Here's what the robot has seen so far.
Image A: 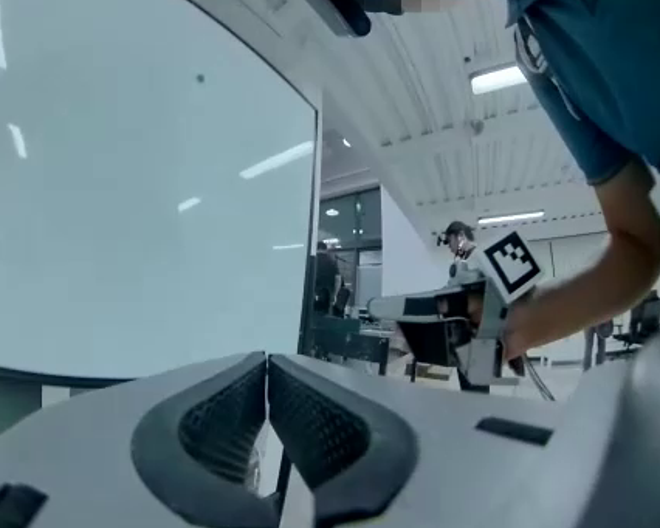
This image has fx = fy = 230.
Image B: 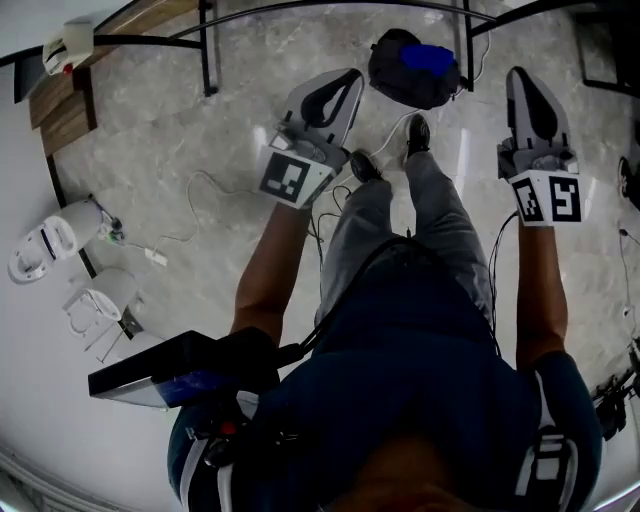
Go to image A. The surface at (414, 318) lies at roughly 32.1cm from the camera.
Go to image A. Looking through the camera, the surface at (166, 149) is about 32.0cm away.
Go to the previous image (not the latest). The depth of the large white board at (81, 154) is 19.5cm.
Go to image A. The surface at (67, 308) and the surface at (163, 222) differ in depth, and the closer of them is the surface at (67, 308).
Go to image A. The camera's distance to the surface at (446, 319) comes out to 31.8cm.
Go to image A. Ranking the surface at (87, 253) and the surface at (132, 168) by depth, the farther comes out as the surface at (132, 168).
